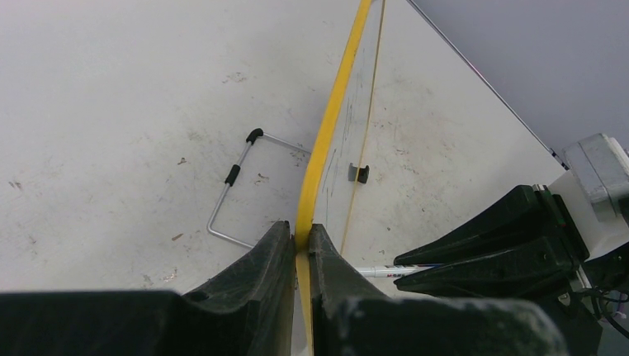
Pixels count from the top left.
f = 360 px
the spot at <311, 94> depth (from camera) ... 553 mm
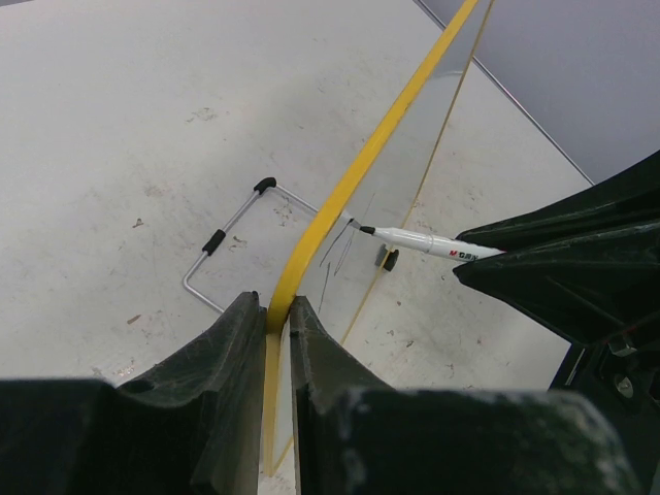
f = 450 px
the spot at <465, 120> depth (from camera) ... 711 mm
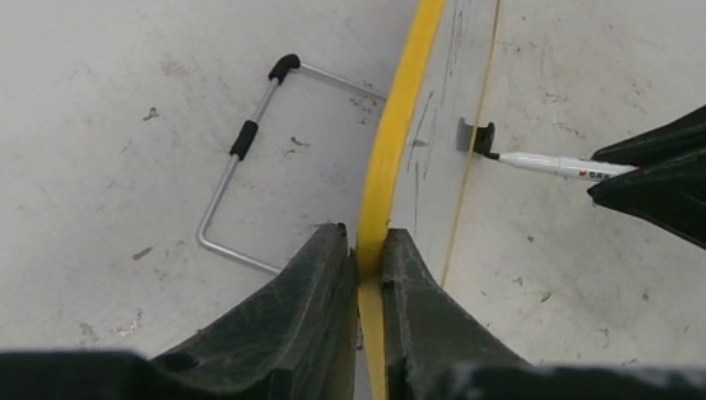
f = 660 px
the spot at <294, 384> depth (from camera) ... 65 mm
